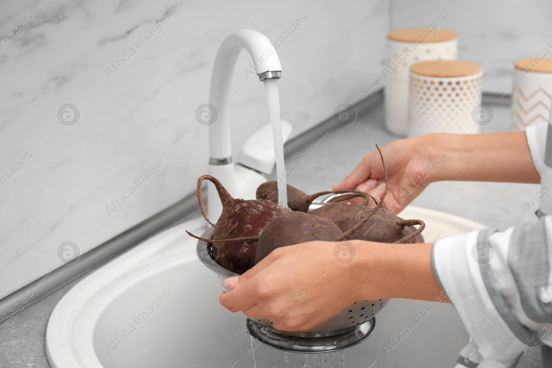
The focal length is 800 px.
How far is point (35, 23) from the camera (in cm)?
84.5
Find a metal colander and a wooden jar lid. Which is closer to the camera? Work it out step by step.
Metal colander: at (322, 332), depth ≈ 77.8 cm
Wooden jar lid: at (446, 68), depth ≈ 122.6 cm
Compare the depths: 77.8 < 122.6
Answer: metal colander
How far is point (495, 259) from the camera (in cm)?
66.7
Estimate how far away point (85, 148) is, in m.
0.92
